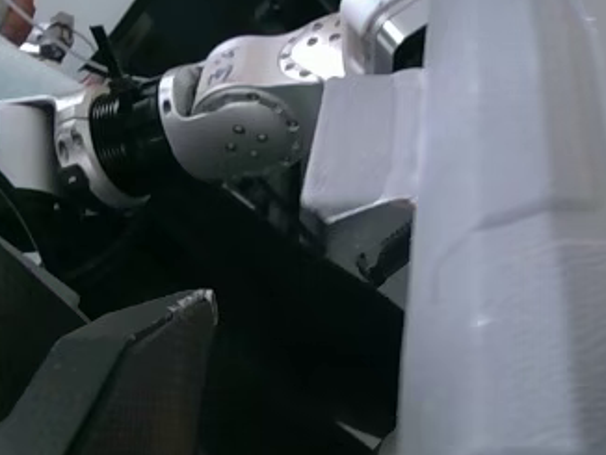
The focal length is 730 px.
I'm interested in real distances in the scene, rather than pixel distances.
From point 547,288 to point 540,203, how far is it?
16mm

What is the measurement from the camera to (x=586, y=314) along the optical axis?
0.103 metres

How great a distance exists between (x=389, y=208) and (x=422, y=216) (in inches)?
0.42

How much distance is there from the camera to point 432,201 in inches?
4.91

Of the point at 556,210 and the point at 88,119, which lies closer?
the point at 556,210

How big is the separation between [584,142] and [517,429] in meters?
0.059

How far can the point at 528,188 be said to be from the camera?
0.380 feet

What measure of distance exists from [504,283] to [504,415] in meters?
0.021

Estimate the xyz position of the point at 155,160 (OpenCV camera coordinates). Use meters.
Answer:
(-0.071, -0.032, 0.369)

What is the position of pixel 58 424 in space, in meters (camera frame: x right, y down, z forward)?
(-0.022, 0.018, 0.068)

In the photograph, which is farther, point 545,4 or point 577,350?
point 545,4

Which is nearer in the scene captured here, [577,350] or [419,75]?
[577,350]

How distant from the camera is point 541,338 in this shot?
10.1cm

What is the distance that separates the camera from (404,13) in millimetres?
233

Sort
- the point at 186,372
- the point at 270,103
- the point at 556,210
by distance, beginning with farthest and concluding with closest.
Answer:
1. the point at 270,103
2. the point at 556,210
3. the point at 186,372

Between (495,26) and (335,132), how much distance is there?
39 millimetres

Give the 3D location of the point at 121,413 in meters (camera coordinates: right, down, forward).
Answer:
(-0.017, 0.018, 0.073)

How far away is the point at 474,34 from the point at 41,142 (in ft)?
0.919

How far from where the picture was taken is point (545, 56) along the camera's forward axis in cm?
13.9

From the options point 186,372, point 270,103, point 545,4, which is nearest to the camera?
point 186,372

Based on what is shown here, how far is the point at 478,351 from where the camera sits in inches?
4.07

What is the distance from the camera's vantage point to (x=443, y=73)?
0.143 metres

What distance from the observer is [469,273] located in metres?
0.113
